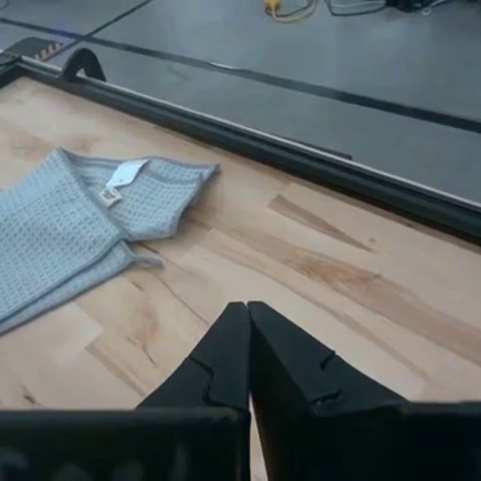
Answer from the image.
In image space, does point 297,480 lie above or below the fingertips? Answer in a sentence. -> Point 297,480 appears below the fingertips in the photo.
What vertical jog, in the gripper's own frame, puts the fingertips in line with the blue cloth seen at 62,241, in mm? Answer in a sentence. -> The up/down offset of the blue cloth seen at 62,241 from the tool axis, in the gripper frame, is 86 mm down.
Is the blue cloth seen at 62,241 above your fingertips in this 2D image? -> Yes.
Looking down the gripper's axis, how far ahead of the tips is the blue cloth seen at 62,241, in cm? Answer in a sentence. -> The approach depth from the fingertips to the blue cloth seen at 62,241 is about 28.7 cm.
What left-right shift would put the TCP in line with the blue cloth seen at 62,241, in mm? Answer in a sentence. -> The left/right gap between the gripper fingers and the blue cloth seen at 62,241 measures 142 mm left.
